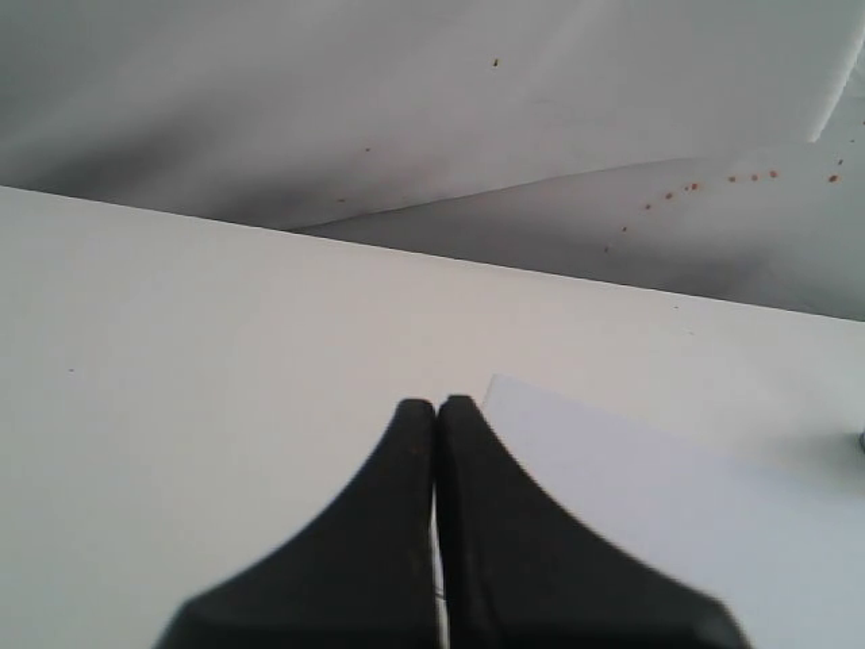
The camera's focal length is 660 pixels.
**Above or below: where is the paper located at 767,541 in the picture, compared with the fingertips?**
below

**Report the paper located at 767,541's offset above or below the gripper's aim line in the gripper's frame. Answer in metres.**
0.246 down

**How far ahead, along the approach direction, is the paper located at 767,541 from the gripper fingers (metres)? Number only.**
0.269

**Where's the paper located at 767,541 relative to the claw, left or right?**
right

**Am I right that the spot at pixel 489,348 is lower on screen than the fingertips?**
no

